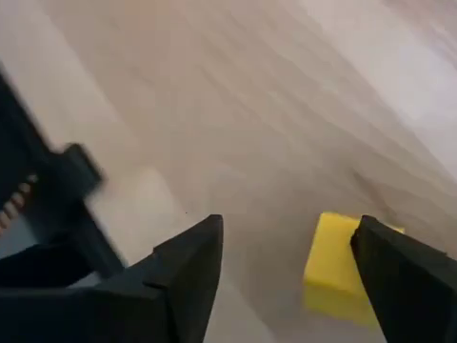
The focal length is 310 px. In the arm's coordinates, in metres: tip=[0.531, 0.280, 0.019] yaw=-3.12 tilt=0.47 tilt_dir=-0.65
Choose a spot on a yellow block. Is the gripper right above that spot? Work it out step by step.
Yellow block: pixel (334, 292)
Going straight down, the gripper lands at: (299, 218)
Offset right in the image ≈ 0.016 m
Offset up in the image ≈ -0.021 m
Image right, in the arm's axes = (cos(yaw), sin(yaw)) = (cos(-3.12), sin(-3.12)) = (-1.000, -0.022)
Image up, in the arm's axes = (-sin(yaw), cos(yaw)) = (0.022, -1.000)
Move = offset right * image right + offset up * image up = 0.016 * (-1.000, -0.022) + (-0.021) * (0.022, -1.000) = (-0.016, 0.021) m
Goal = tip + move = (0.531, 0.280) + (-0.016, 0.021) = (0.515, 0.301) m
Length of the move = sqrt((-0.016)^2 + 0.021^2) = 0.026 m
Lined up (within 0.02 m)? 0.026 >= 0.02, so no
